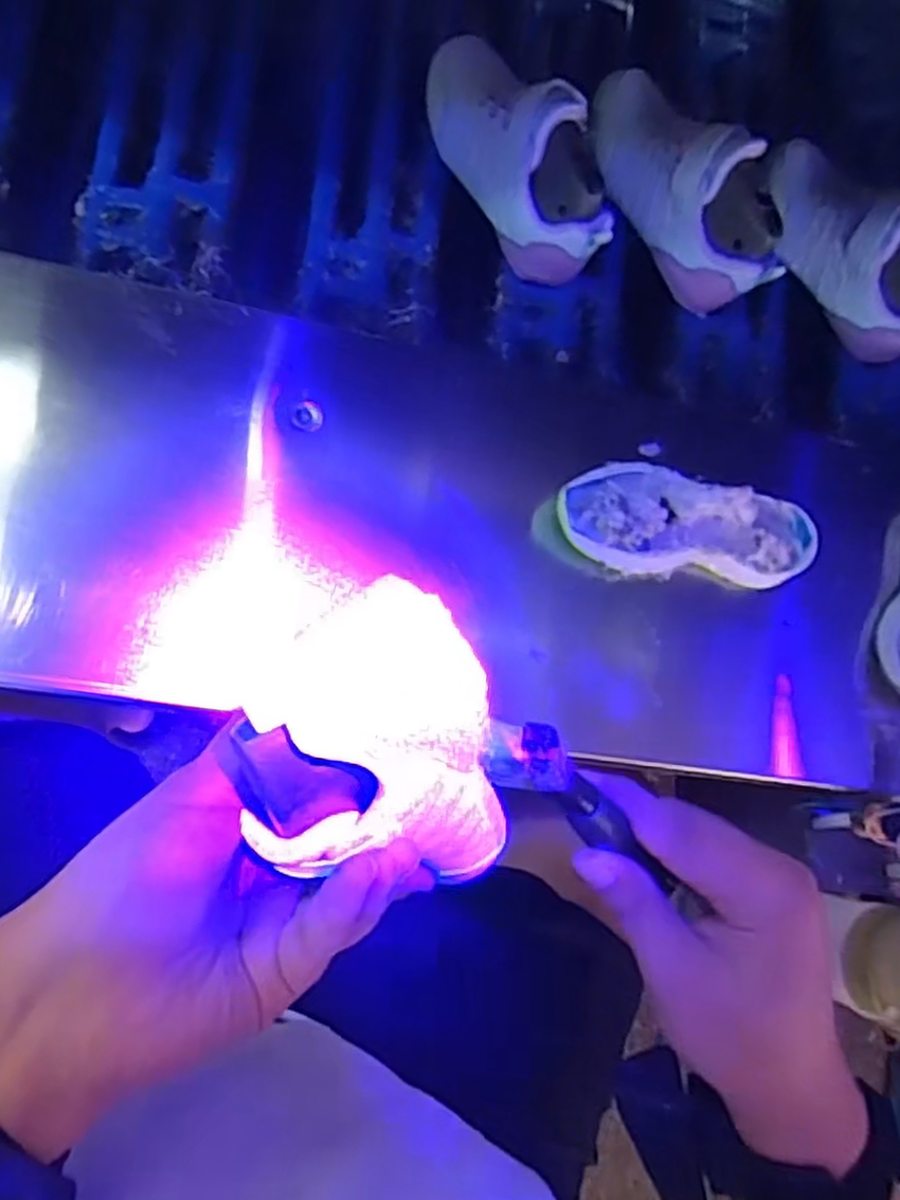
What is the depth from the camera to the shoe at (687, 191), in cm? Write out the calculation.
Edge pixels: (619, 70), (758, 286)
True size across the view ~ 18.3 cm
Apparent size = sqrt((758 - 619)**2 + (286 - 70)**2) = 257 px
Focal length ~ 790 px
Distance from the camera = focal length * true size / apparent size = 790 * 18.3 / 257 = 56.3 cm
